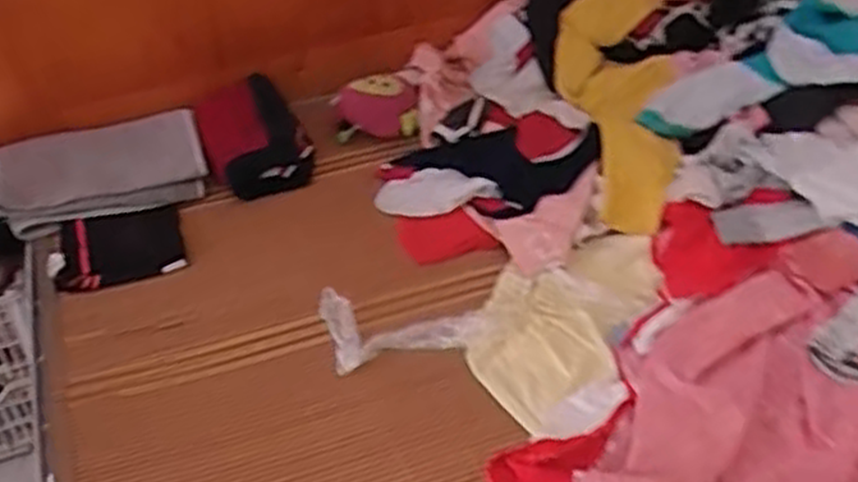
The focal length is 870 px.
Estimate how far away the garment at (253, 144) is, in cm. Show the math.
Endpoints: (227, 86), (281, 193)
Physical span ≈ 20.5 cm
Apparent span = sqrt((281 - 227)^2 + (193 - 86)^2) = 120 px
Depth = focal length * physical span / apparent span = 870 * 20.5 / 120 = 148.6 cm
